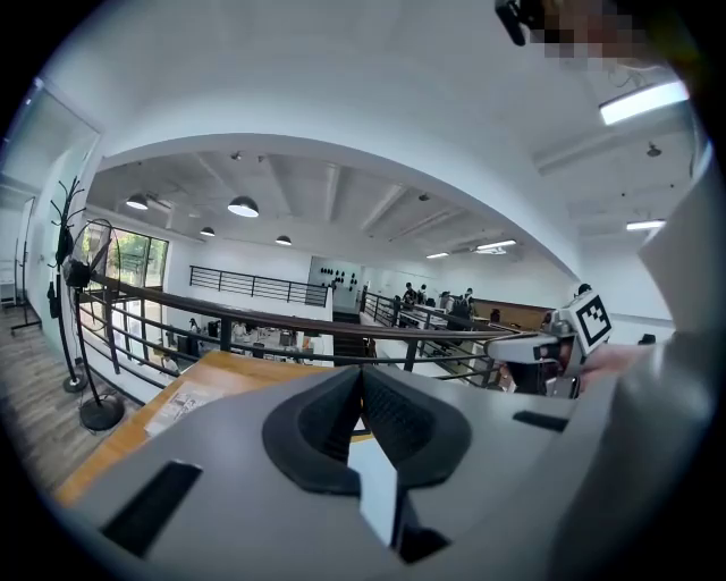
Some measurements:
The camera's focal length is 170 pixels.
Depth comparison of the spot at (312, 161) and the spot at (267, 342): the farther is the spot at (267, 342).
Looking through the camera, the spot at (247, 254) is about 19.6 feet away.
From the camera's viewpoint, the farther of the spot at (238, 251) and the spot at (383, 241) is the spot at (383, 241).
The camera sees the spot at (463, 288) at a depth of 20.8 feet.
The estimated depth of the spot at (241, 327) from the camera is 20.6 feet.
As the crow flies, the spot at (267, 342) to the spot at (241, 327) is 4.3 feet.
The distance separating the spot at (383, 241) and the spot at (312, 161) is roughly 15.6 feet.
